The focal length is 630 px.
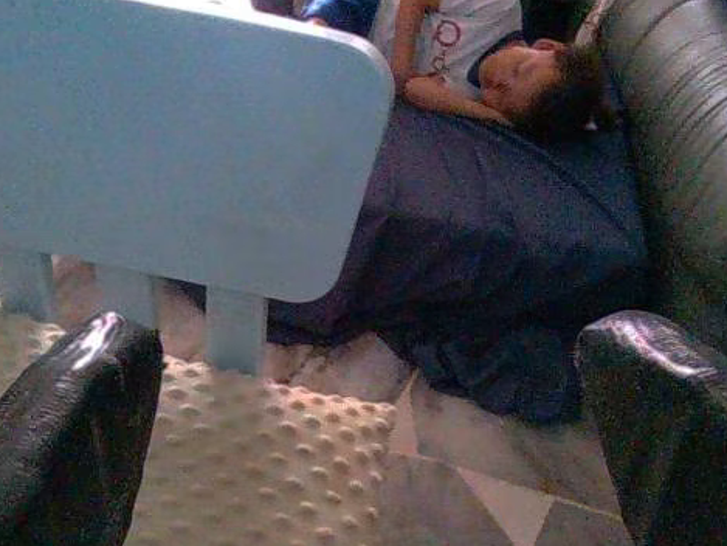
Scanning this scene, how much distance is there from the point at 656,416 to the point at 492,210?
2.716 feet

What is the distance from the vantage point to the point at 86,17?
35.6 centimetres

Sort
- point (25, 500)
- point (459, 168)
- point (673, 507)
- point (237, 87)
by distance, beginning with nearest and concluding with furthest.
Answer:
point (25, 500) < point (673, 507) < point (237, 87) < point (459, 168)

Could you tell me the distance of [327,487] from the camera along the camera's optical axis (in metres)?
0.389

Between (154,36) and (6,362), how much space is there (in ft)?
0.787

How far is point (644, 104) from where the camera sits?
0.995 meters

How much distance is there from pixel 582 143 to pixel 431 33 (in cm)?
31.0

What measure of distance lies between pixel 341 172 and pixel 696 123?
0.664m

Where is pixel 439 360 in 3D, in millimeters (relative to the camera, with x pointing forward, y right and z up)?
(941, 113, -132)

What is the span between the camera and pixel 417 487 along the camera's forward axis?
0.832 metres

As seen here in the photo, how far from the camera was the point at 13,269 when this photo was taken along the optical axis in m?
0.457

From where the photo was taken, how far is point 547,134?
103.0 cm

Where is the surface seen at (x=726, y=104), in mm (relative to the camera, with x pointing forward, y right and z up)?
(824, 456, 211)

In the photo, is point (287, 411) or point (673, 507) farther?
point (287, 411)

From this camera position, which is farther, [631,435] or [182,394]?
[182,394]

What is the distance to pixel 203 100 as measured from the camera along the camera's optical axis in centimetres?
37.1

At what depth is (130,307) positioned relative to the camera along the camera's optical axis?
1.516 feet

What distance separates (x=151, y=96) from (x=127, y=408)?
1.081ft

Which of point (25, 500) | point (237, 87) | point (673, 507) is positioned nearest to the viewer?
point (25, 500)

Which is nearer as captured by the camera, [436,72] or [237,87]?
[237,87]

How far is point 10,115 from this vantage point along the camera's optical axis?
39.1 centimetres

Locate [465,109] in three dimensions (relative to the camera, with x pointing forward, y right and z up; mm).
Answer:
(1062, 168, 269)
